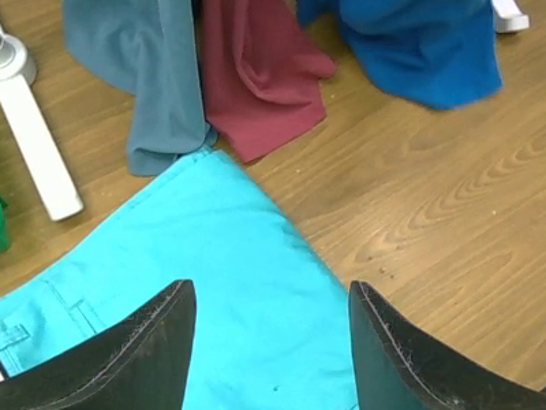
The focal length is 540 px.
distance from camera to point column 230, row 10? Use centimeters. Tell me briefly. Looks like 43.8 centimetres.
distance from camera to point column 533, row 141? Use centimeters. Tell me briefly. Looks like 56.8 centimetres.
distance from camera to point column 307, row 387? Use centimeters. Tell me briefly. Looks like 42.1 centimetres.
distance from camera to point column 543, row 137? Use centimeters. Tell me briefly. Looks like 57.2 centimetres.
